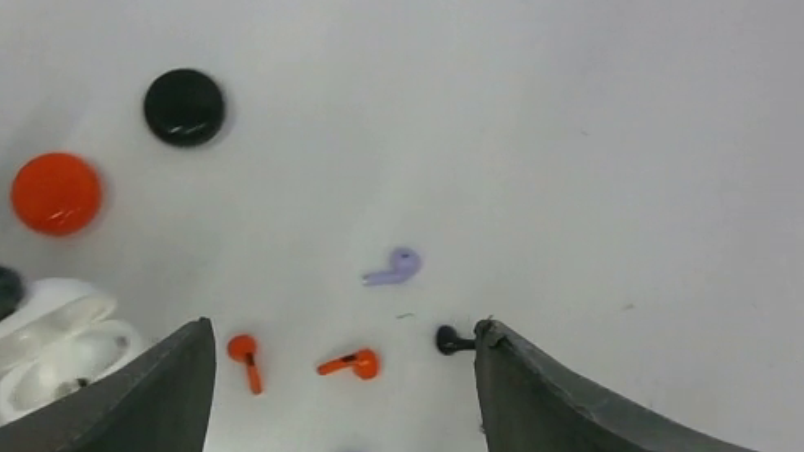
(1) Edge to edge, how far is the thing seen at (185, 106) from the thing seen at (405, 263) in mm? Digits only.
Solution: 120
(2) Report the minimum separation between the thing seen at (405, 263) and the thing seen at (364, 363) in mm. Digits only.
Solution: 37
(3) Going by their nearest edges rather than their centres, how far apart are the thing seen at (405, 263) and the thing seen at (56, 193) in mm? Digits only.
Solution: 155
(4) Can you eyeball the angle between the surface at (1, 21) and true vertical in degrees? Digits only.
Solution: 90
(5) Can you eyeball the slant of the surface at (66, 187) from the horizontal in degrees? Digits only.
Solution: 6
